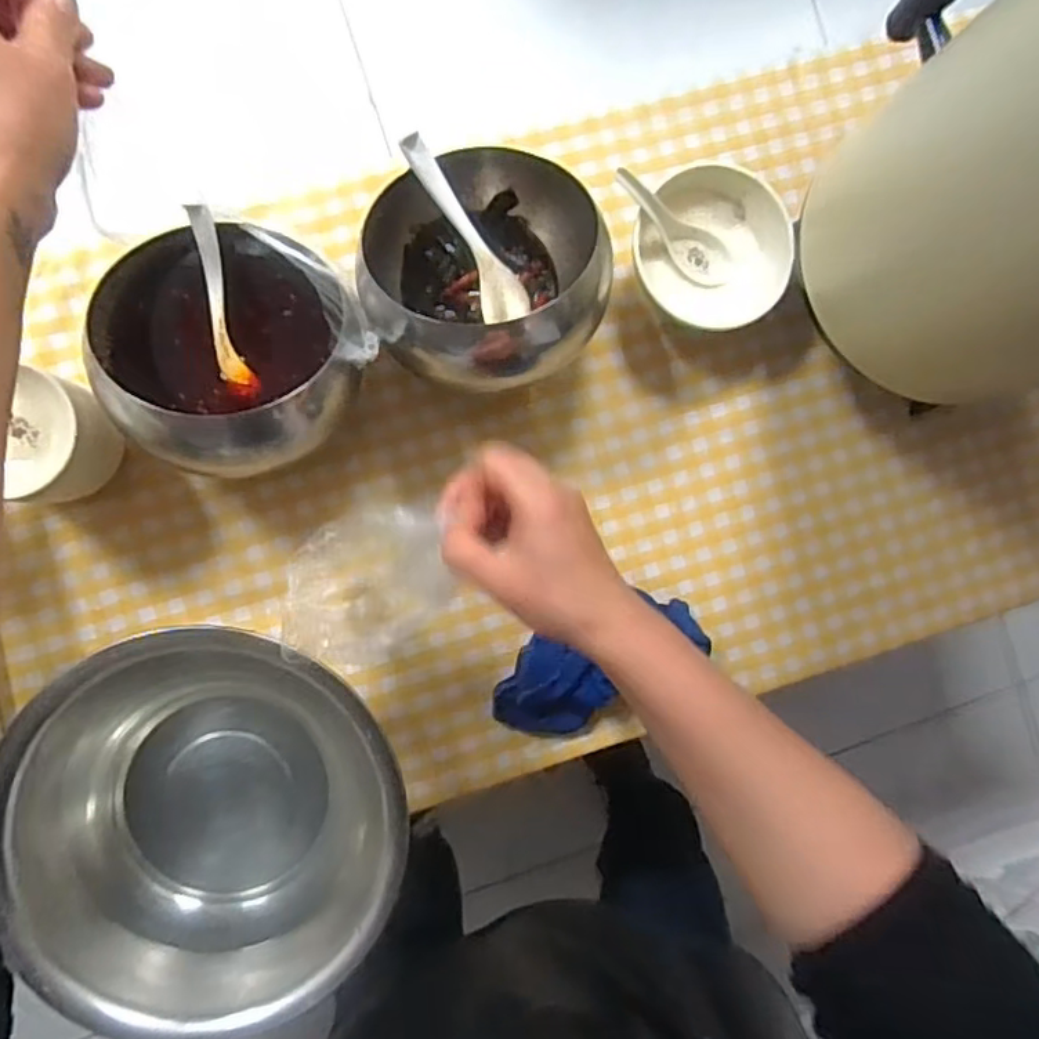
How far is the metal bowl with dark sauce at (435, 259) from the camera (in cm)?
57.7
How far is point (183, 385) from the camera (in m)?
0.496
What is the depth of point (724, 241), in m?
0.599
